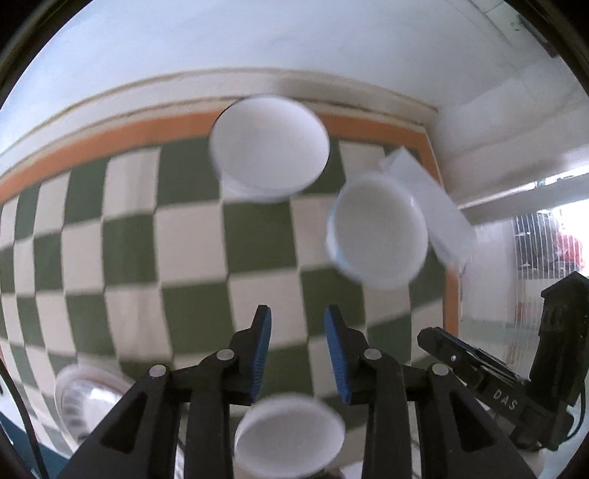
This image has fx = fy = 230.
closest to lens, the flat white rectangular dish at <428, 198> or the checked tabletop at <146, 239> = The checked tabletop
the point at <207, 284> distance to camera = 0.215 metres
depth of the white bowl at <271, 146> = 0.211 metres
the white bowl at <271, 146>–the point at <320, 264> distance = 0.133 metres
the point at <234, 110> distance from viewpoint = 0.189 metres
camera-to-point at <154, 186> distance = 0.214 metres
